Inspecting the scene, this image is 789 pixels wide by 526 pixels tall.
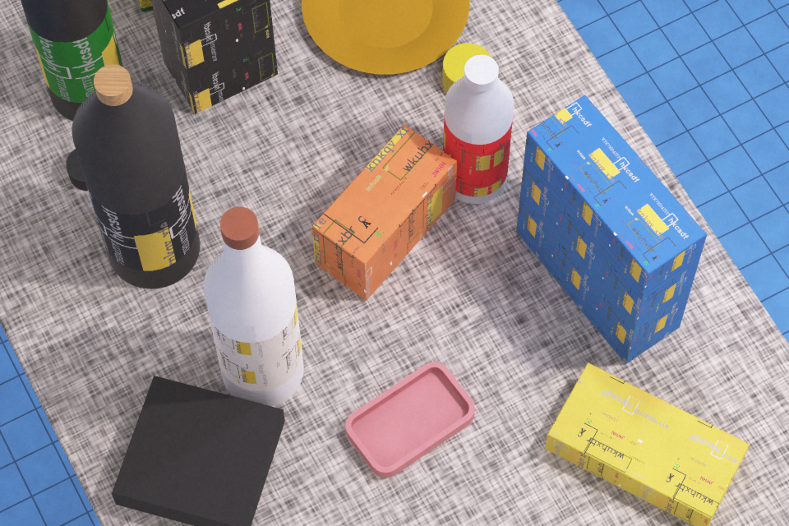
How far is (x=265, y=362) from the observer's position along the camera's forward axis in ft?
5.95

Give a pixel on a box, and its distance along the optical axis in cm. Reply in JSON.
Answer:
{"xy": [646, 446], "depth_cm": 184.8}

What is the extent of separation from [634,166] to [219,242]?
0.42m

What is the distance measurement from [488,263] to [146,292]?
0.32 m

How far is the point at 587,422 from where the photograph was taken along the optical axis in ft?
6.09

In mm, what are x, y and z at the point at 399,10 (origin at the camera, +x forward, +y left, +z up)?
(2084, -5, 253)

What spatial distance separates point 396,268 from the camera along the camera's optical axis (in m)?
1.97

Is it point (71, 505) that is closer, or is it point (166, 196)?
point (166, 196)

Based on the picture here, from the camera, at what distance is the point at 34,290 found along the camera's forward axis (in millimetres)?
1958

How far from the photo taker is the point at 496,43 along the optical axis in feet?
6.79

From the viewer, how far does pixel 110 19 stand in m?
1.93

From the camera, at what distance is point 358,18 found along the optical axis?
2080 millimetres

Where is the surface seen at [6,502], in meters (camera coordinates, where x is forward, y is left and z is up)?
(2.607, 0.485, -0.300)

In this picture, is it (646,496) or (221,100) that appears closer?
(646,496)

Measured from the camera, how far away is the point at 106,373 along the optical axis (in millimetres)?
1921

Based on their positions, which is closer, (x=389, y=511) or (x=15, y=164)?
(x=389, y=511)

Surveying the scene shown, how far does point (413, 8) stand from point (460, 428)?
450 millimetres

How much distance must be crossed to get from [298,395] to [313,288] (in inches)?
4.27
